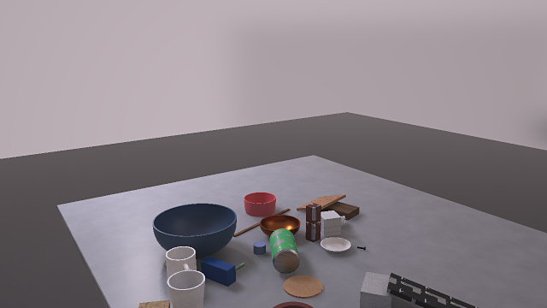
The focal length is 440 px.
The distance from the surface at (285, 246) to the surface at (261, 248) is 11.4 cm.
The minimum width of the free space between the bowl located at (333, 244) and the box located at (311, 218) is 2.5 cm.
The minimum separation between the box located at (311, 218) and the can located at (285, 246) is 7.2 cm.
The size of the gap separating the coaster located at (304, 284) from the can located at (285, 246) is 1.6 cm.
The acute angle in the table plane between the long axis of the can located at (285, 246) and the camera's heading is 4°.
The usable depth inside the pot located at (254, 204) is 4.2 cm.
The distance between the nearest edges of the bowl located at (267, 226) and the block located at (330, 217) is 5.8 cm.
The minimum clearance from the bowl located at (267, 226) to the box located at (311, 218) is 1.9 cm.
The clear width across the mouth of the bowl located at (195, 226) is 21.1 cm.
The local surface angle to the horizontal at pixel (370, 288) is 1°.
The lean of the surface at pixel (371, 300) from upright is 0°.
